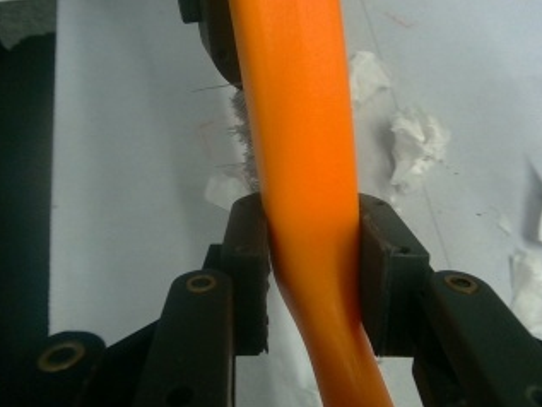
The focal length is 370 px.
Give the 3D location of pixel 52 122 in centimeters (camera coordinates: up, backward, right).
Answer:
(4.9, -22.3, -13.1)

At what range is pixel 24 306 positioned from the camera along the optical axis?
7.52 inches

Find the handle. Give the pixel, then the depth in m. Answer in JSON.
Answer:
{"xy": [310, 211], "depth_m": 0.086}

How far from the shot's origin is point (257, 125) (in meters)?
0.086

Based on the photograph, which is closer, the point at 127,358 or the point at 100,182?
the point at 127,358

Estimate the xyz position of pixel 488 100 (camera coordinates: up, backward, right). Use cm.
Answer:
(6.2, -22.0, 13.0)

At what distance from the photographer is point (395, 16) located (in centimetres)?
24.1

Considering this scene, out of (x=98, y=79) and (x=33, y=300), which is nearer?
(x=33, y=300)

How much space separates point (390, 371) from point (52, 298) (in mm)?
167

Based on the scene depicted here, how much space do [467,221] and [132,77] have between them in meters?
0.209

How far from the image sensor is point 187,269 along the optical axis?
0.187 meters

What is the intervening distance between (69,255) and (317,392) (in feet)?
0.457

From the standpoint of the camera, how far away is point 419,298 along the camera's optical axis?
0.074 m

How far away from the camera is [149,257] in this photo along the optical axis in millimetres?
190

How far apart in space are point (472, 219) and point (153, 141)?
0.180 metres

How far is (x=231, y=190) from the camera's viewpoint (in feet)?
0.661

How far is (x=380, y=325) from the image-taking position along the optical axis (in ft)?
0.257
